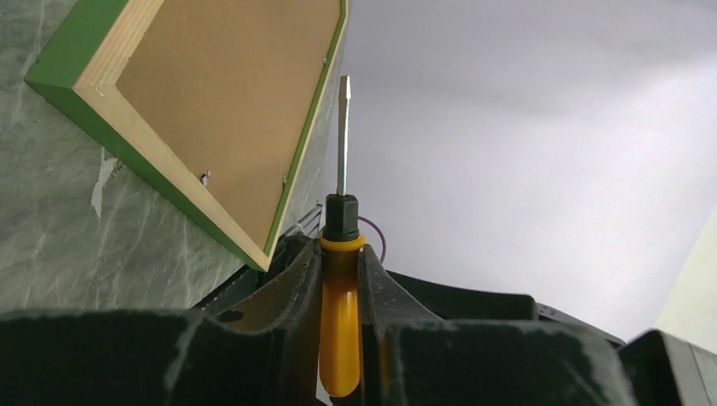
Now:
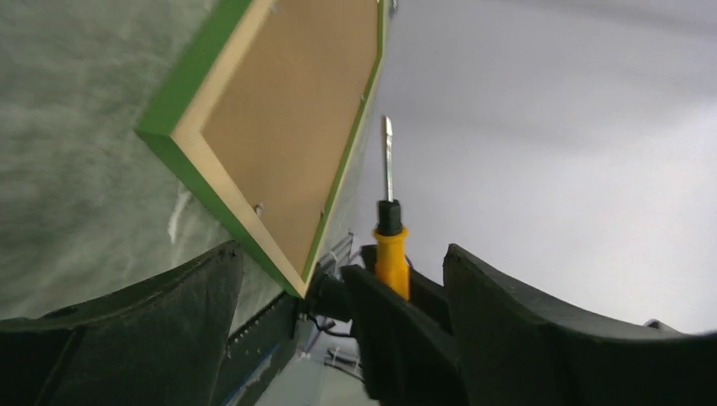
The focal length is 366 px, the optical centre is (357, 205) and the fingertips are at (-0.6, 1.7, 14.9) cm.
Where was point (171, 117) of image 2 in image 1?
[73, 66]
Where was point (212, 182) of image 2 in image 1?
[140, 147]
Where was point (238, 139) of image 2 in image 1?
[172, 99]
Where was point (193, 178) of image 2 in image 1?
[114, 142]
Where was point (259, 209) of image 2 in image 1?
[206, 178]
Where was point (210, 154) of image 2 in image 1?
[133, 113]
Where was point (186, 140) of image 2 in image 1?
[97, 96]
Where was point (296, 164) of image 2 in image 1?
[249, 130]
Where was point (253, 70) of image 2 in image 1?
[186, 19]
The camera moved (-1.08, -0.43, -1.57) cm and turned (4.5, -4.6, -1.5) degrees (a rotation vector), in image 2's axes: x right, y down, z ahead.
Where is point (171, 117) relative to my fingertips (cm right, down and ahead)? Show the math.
Match in image 1: (73, 66)
Lens distortion: small
With the camera's turn undone = (73, 66) rotated by (-4.5, 4.6, 1.5) degrees = (127, 98)
Parallax in x = 127 − 171 = -44 px
Pixels from centre = 127 − 357 = -230 px
Depth = (focal length × move right − pixels from centre × move ahead) / parallax = (366 × (-1.08) − (-230) × (-1.57)) / (-44) = (-395.28 − 361.1) / (-44) = -756.38 / (-44) = 17.2 cm
Right of the camera = (x − centre x) × depth / focal length = (171 − 357) × 17.2 / 366 = -8.7 cm
Down from the camera = (y − centre y) × depth / focal length = (117 − 205) × 17.2 / 366 = -4.1 cm
From the fingertips = (right, down, depth) − fingertips = (-8.7, -4.1, 17.2) − (-0.6, 1.7, 14.9) = (-8.1, -5.8, 2.3) cm
Between the fingers? no
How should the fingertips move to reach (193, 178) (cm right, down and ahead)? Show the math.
Match in image 1: (114, 142)
Lens distortion: small
With the camera's turn undone = (114, 142) rotated by (-4.5, 4.6, 1.5) degrees = (158, 168)
Parallax in x = 158 − 193 = -35 px
Pixels from centre = 158 − 357 = -199 px
Depth = (focal length × move right − pixels from centre × move ahead) / parallax = (366 × (-1.08) − (-199) × (-1.57)) / (-35) = (-395.28 − 312.43) / (-35) = -707.71 / (-35) = 20.2 cm
Right of the camera = (x − centre x) × depth / focal length = (193 − 357) × 20.2 / 366 = -9.1 cm
Down from the camera = (y − centre y) × depth / focal length = (178 − 205) × 20.2 / 366 = -1.5 cm
From the fingertips = (right, down, depth) − fingertips = (-9.1, -1.5, 20.2) − (-0.6, 1.7, 14.9) = (-8.5, -3.2, 5.3) cm
Between the fingers? no
